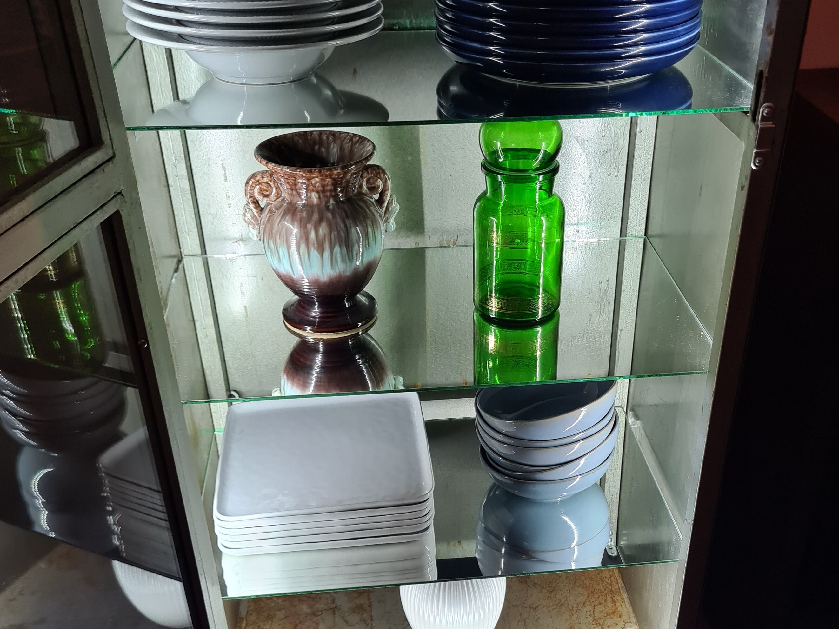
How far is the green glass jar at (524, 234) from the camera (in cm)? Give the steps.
Endpoints: (519, 121), (519, 325)
True size ≈ 23.6 cm
Size in the image = 325 - 121 = 204 px
Focal length ≈ 960 px
Distance from the camera = focal length × true size / size in the image = 960 × 23.6 / 204 = 111.1 cm
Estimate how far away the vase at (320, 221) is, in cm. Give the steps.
Endpoints: (321, 130), (321, 336)
True size ≈ 23.6 cm
Size in the image = 336 - 130 = 206 px
Distance from the camera = focal length × true size / size in the image = 960 × 23.6 / 206 = 110.0 cm
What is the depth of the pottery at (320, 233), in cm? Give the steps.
Endpoints: (322, 130), (324, 337)
True size ≈ 23.6 cm
Size in the image = √((324 - 322)² + (337 - 130)²) = 207 px
Distance from the camera = focal length × true size / size in the image = 960 × 23.6 / 207 = 109.4 cm
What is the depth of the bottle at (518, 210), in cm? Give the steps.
Endpoints: (518, 121), (518, 326)
True size ≈ 23.6 cm
Size in the image = 326 - 121 = 205 px
Distance from the camera = focal length × true size / size in the image = 960 × 23.6 / 205 = 110.5 cm
